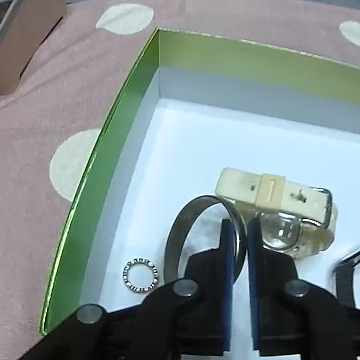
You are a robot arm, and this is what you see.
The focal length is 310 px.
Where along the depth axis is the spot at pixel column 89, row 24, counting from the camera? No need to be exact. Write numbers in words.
thirty-three centimetres
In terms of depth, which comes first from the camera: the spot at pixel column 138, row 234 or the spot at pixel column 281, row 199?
the spot at pixel column 281, row 199
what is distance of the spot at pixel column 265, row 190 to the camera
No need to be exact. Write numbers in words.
sixteen centimetres
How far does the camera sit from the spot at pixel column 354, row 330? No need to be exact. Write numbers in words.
six centimetres
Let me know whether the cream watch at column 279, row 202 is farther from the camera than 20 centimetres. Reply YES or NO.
NO
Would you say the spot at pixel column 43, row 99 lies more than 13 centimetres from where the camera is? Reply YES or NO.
YES
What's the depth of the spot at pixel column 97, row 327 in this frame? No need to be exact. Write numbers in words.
seven centimetres
